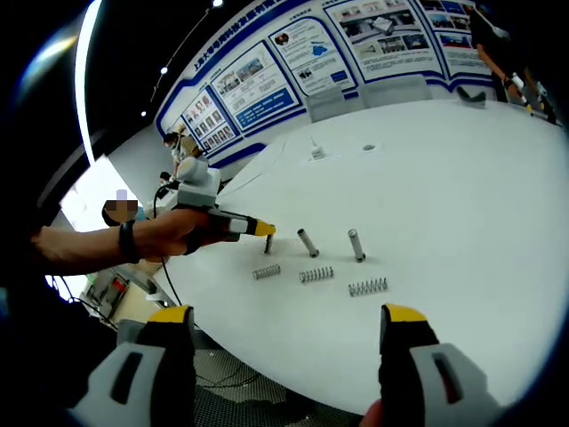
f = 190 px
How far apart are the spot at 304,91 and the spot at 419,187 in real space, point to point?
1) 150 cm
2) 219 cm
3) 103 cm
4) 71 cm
2
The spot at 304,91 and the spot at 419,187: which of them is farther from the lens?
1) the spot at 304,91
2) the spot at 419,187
1
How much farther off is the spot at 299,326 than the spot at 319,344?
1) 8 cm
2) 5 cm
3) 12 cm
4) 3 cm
4
